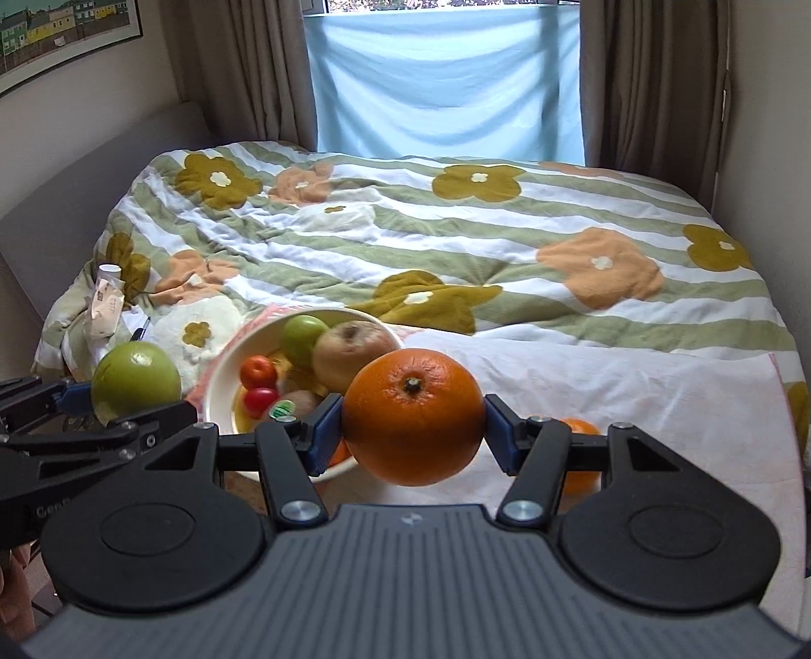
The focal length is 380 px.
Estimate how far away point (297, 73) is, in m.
1.274
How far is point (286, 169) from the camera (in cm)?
127.1
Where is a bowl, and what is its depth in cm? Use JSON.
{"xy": [266, 339], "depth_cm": 38.5}
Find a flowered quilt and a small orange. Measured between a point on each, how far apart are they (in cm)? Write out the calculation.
Flowered quilt: pixel (556, 252), depth ≈ 78.6 cm
Small orange: pixel (415, 406), depth ≈ 11.5 cm
Gap in the image plane ≈ 35.9 cm
Depth gap = 78.6 - 11.5 = 67.1 cm
Distance = √(gap in the image plane² + depth gap²) = √(35.9² + 67.1²) = 76.1 cm
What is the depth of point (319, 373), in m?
0.313
